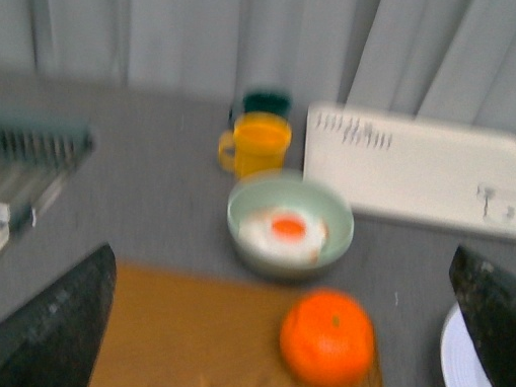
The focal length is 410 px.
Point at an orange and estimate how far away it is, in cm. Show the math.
Position in the image: (326, 330)
Edge pixels: (295, 374), (361, 308)
Span in pixels = sqrt((361 - 295)^2 + (374 - 308)^2) = 93 px
Actual span: about 7.5 cm
Depth = focal length * actual span / span in pixels = 410 * 7.5 / 93 = 33.1 cm
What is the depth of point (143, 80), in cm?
77.7
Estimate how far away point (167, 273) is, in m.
0.410
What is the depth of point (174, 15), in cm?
68.5
